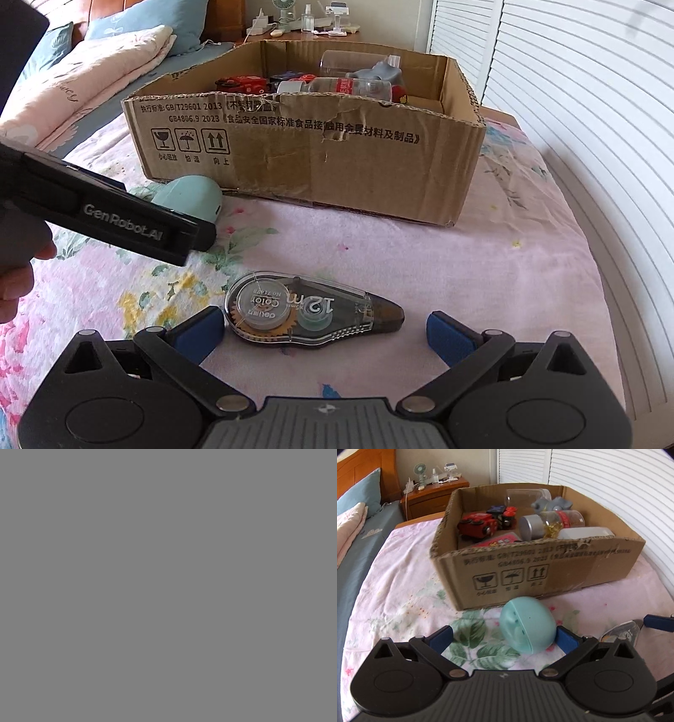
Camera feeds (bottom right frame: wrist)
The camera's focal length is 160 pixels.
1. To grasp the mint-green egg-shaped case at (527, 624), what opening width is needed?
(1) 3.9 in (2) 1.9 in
2
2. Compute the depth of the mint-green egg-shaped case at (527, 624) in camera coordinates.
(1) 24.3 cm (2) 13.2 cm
2
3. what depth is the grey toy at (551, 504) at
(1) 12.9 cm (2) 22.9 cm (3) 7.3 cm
2
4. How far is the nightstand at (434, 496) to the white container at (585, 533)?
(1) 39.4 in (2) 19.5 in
1
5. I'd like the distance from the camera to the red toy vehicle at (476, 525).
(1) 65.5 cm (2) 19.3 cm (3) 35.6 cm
2
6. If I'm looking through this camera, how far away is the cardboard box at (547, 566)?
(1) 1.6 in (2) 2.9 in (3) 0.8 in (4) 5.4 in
4
